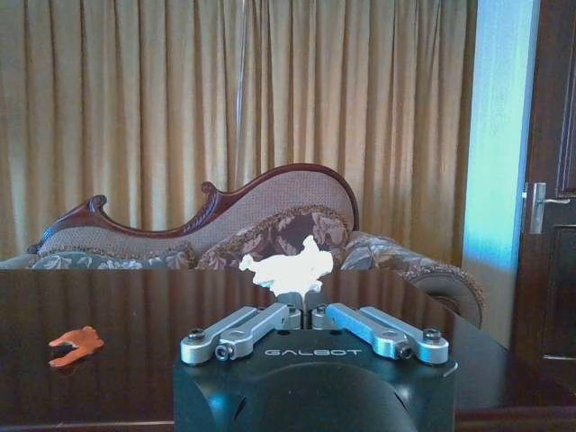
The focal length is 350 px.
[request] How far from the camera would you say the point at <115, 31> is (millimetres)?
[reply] ~2205 mm.
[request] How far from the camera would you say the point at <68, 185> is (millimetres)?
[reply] ~2264 mm.
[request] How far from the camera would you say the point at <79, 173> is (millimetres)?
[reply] ~2260 mm.
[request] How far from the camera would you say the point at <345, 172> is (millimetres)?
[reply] ~2444 mm.
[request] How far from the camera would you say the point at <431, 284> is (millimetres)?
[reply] ~1066 mm.
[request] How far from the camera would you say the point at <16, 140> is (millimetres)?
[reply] ~2195 mm.
